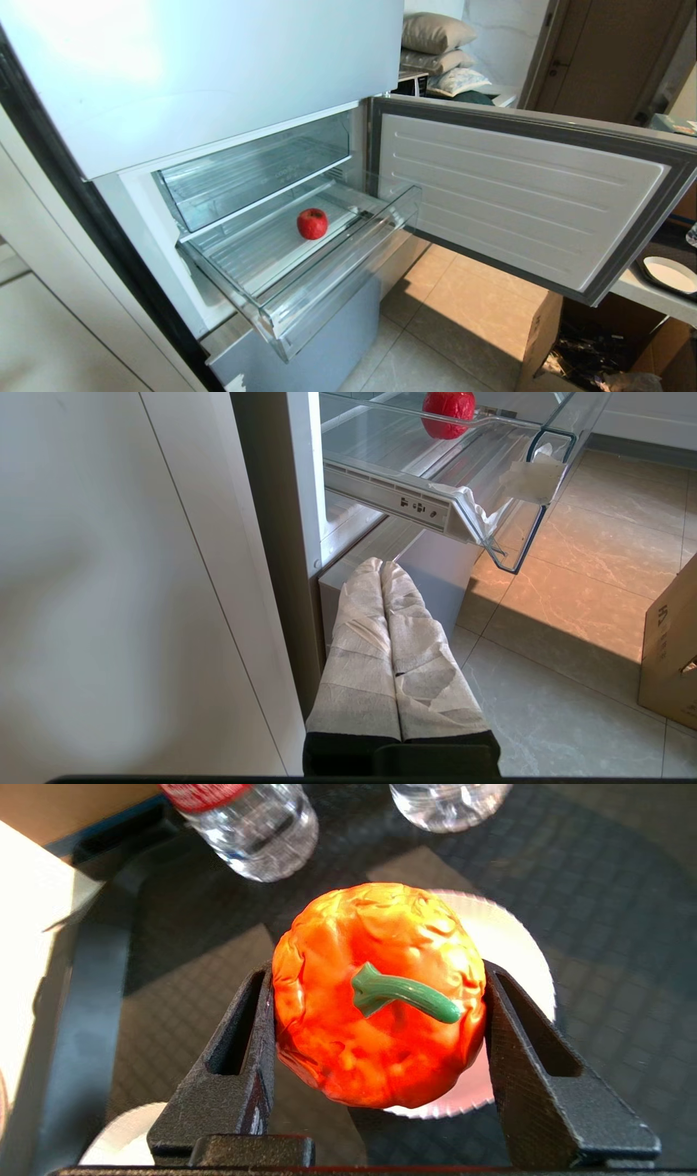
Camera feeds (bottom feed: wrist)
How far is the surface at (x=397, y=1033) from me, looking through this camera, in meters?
0.095 m
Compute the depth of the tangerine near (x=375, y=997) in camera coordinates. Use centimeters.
9.3 cm
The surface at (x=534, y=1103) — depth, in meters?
0.079 m
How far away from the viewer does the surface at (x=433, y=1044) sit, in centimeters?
9.5 cm
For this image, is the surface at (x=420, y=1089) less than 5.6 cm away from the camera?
no
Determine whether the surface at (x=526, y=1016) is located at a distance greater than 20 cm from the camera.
no
